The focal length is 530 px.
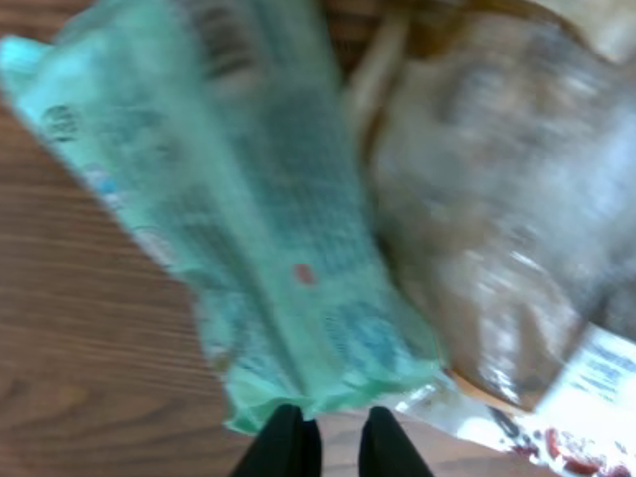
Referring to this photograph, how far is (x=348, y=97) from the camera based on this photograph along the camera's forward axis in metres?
0.138

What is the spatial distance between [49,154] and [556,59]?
14.1 centimetres

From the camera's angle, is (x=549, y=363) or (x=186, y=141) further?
(x=549, y=363)

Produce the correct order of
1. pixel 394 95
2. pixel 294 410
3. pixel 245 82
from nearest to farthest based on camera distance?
pixel 294 410 → pixel 245 82 → pixel 394 95

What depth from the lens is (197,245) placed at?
13.1 centimetres

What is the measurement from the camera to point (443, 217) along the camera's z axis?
0.148 m

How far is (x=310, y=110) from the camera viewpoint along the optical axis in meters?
0.116

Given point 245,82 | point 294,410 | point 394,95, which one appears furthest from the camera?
point 394,95

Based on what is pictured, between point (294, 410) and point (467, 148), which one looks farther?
point (467, 148)

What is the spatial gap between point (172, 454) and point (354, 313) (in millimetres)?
130

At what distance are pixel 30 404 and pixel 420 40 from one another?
198 mm

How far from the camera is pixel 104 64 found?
121 millimetres

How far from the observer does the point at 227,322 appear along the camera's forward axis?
13.6 centimetres

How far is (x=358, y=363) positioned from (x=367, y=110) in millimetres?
64

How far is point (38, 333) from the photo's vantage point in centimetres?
19.2

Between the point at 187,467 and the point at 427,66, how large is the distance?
0.180 meters

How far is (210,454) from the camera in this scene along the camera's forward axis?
8.35 inches

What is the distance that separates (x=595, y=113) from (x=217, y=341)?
11.2 centimetres

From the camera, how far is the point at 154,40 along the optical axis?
0.383ft

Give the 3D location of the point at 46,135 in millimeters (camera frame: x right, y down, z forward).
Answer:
(-65, -25, 130)

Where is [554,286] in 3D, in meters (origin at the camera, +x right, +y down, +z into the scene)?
(0.065, 0.013, 0.145)

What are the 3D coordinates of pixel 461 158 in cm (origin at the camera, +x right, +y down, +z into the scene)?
(3.8, -2.1, 14.2)
